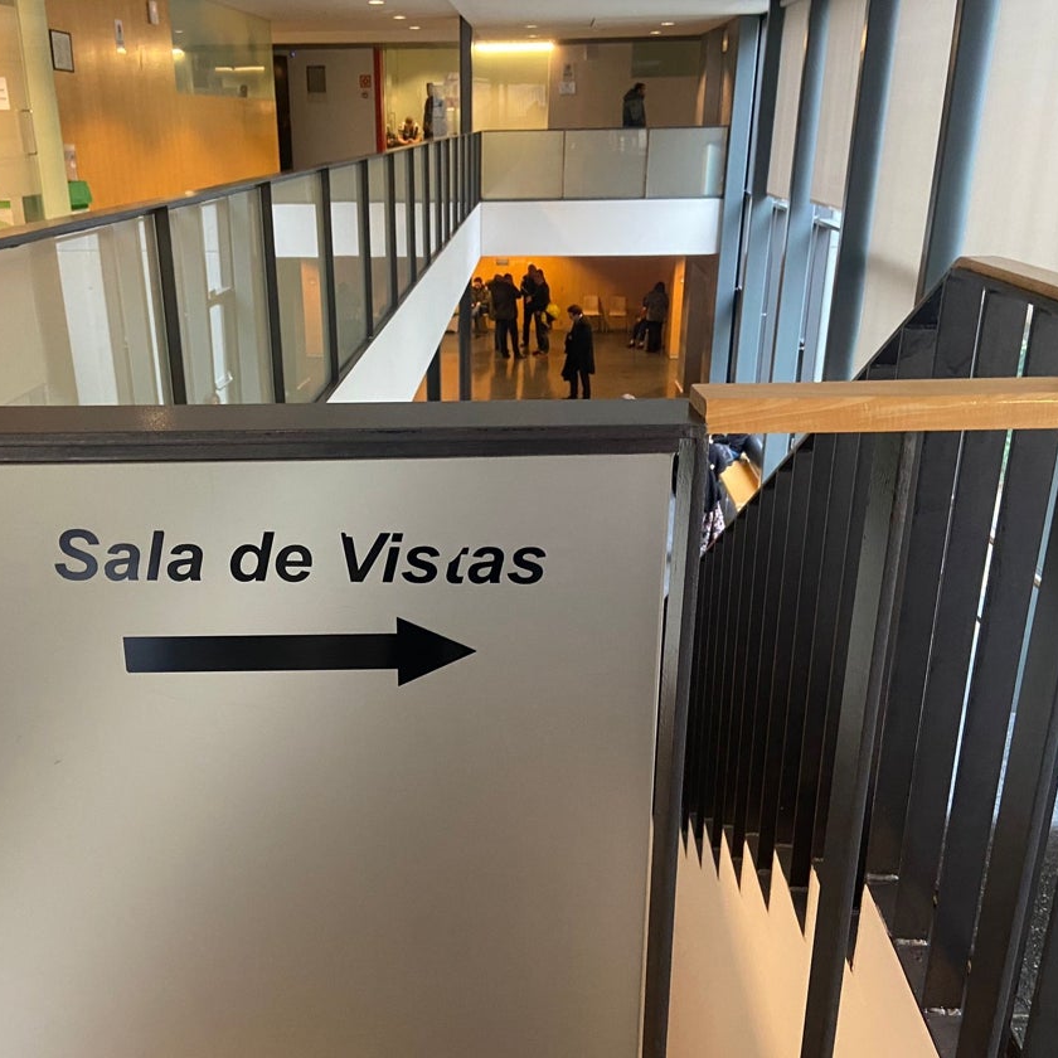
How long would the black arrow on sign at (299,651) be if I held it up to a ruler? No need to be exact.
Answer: Approximately 0.4 m
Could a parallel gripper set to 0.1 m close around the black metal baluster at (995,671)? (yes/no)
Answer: Yes
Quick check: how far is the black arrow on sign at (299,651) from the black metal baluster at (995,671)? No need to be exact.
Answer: Approximately 0.8 m
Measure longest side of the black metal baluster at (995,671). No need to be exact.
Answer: Approximately 0.8 m
